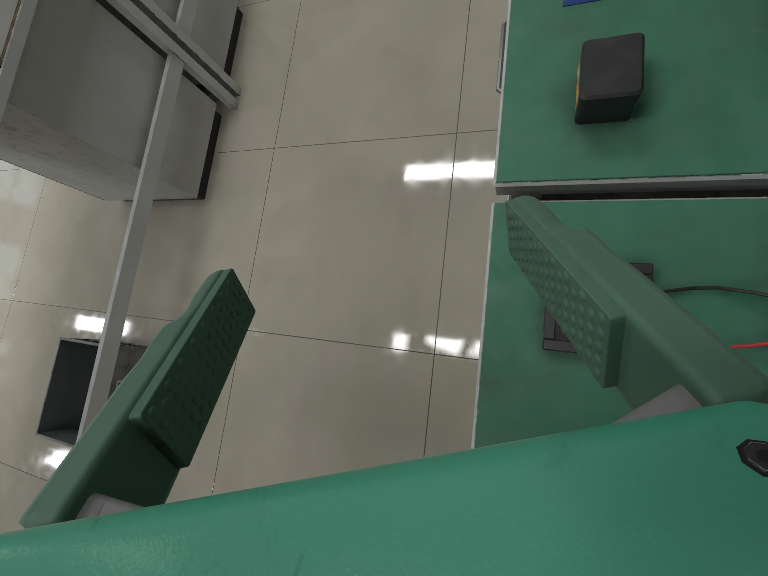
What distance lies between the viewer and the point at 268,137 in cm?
169.4

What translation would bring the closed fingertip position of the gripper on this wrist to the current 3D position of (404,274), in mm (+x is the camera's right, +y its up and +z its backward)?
(79, 38, -1206)

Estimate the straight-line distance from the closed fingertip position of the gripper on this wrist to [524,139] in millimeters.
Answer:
418

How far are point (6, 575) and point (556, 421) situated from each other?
0.442 m

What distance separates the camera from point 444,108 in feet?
4.664

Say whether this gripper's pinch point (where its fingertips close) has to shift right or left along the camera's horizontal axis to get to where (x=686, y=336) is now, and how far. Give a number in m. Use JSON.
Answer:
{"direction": "right", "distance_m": 0.059}

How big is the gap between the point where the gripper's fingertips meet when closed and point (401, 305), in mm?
1192

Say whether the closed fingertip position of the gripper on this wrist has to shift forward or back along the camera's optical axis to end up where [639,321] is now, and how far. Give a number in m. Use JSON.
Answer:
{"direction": "back", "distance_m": 0.074}

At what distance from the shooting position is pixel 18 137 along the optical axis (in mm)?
1290

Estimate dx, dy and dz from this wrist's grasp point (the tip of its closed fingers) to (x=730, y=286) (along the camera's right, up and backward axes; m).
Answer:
(0.353, -0.009, -0.231)

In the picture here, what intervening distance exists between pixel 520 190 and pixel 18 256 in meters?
2.851

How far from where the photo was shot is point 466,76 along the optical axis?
55.72 inches

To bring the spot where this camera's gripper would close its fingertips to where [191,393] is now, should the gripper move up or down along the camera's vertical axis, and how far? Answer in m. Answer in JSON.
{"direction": "down", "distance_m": 0.040}

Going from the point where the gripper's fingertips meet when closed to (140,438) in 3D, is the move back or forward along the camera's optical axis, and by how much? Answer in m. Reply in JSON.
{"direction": "back", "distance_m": 0.056}

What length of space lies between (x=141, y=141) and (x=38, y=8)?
431 millimetres

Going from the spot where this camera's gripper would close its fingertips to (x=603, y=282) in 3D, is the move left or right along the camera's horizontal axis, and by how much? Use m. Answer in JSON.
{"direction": "right", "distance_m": 0.054}

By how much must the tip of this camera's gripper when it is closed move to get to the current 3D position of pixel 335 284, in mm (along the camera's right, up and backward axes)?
(-181, 3, -1293)

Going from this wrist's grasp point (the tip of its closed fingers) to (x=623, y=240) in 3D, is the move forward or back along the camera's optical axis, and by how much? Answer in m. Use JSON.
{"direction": "forward", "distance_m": 0.271}

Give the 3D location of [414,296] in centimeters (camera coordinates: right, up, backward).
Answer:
(10.8, -3.0, -132.4)

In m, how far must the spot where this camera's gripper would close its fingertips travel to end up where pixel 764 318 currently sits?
0.434
